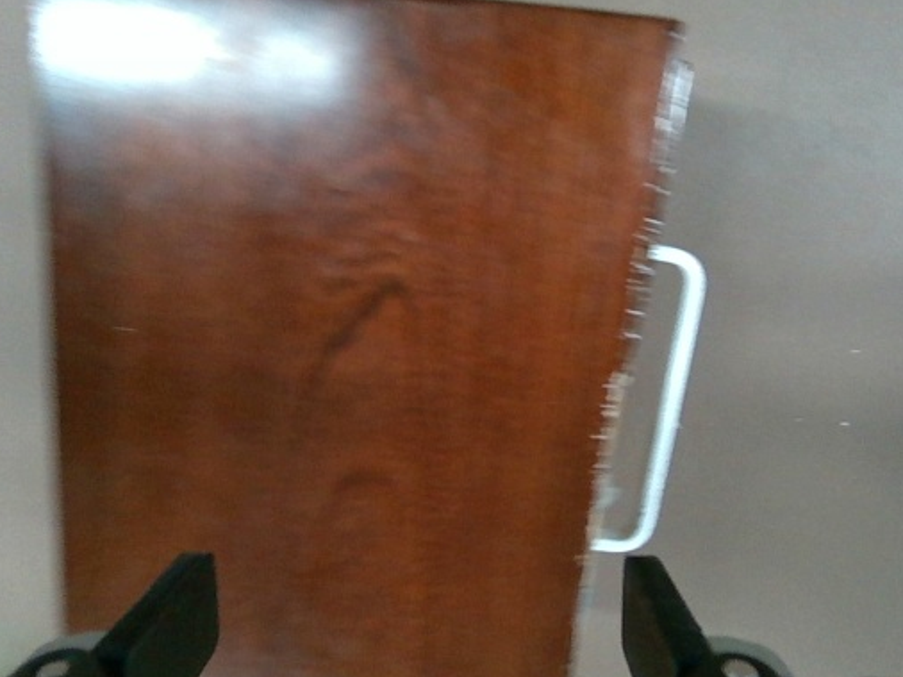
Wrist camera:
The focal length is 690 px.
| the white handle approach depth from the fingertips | 33.0cm |
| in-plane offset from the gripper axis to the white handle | Right: 17.3cm; up: 5.7cm |
